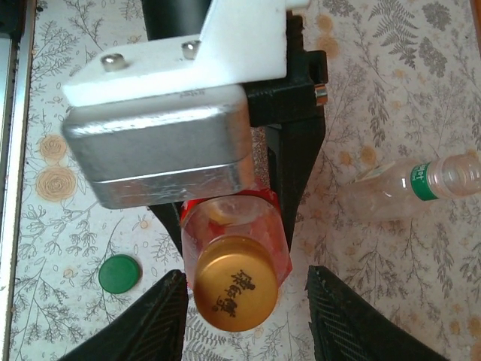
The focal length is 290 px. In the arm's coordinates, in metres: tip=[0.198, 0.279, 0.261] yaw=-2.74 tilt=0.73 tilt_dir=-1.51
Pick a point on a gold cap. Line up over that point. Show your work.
Gold cap: at (236, 289)
Where the gripper would land: (247, 281)
Gap right in the picture: about -0.003 m
Gap up in the picture: about -0.002 m
Picture right, in the arm's axes = (cos(yaw), sin(yaw)) = (cos(-2.74), sin(-2.74)) = (-0.920, -0.391)
Picture up, in the arm's axes = (-sin(yaw), cos(yaw)) = (0.391, -0.920)
Move = gap right * picture right + gap up * picture up = -0.003 * (-0.920, -0.391) + (-0.002) * (0.391, -0.920) = (0.002, 0.003) m
Goal = tip + move = (0.198, 0.279) + (0.002, 0.003) = (0.200, 0.282) m
Distance to move = sqrt(0.002^2 + 0.003^2) = 0.004 m
Lined up already (within 0.02 m)? 0.004 < 0.02, so yes
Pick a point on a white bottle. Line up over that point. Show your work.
White bottle: at (400, 189)
Where the gripper would land: (247, 281)
Gap right in the picture: about 0.213 m
Gap up in the picture: about 0.066 m
Picture right, in the arm's axes = (cos(yaw), sin(yaw)) = (cos(-2.74), sin(-2.74)) = (-0.920, -0.391)
Picture up, in the arm's axes = (-sin(yaw), cos(yaw)) = (0.391, -0.920)
Move = gap right * picture right + gap up * picture up = 0.213 * (-0.920, -0.391) + 0.066 * (0.391, -0.920) = (-0.170, -0.144) m
Goal = tip + move = (0.198, 0.279) + (-0.170, -0.144) = (0.028, 0.135) m
Distance to move = sqrt((-0.170)^2 + (-0.144)^2) = 0.223 m
Lined up already (within 0.02 m)? 0.223 >= 0.02, so no
